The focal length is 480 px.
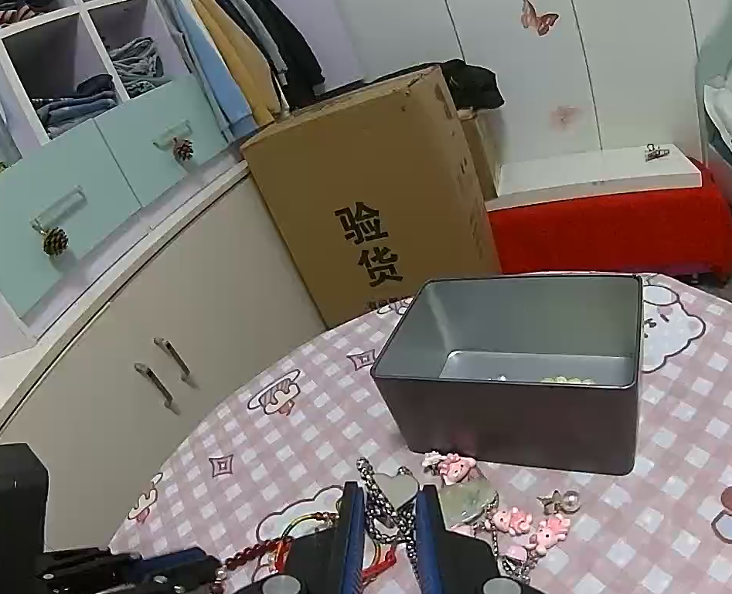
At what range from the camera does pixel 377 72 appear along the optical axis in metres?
1.53

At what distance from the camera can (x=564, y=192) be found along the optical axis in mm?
1296

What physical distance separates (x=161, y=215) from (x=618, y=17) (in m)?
1.43

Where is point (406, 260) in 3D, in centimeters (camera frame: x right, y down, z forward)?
(9.3, -8.6, 112.3)

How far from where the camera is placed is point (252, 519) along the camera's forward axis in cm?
28.8

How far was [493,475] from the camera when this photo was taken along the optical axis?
0.25 metres

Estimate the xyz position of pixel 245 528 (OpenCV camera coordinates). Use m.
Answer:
(-0.082, 0.151, 0.283)

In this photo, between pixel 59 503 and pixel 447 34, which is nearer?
pixel 59 503

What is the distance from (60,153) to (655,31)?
1.63m

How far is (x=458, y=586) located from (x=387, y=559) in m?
0.18

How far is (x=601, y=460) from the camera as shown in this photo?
0.712 ft

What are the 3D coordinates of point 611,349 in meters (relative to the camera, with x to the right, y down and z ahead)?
(0.160, 0.030, 0.282)

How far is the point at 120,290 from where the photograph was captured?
764 mm

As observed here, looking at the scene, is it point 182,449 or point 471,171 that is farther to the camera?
point 471,171

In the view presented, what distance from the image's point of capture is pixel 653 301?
1.005ft

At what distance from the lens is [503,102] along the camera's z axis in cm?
137.5

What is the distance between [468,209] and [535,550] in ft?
3.11

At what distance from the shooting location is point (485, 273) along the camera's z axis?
1.13 meters

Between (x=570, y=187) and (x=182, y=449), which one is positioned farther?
(x=570, y=187)

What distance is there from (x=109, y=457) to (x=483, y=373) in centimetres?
65.0

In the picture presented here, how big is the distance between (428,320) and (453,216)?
0.75 meters

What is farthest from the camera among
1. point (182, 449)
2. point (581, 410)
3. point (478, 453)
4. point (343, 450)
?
point (182, 449)

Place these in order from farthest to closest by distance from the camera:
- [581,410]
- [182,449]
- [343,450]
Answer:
[182,449], [343,450], [581,410]
